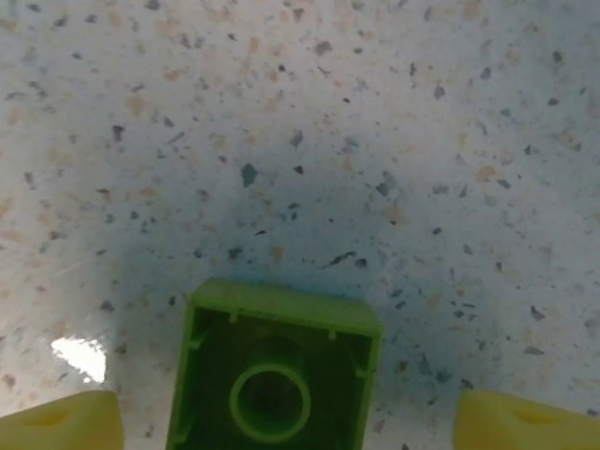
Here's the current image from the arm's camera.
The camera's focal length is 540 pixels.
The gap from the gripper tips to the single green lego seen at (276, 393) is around 8 mm.
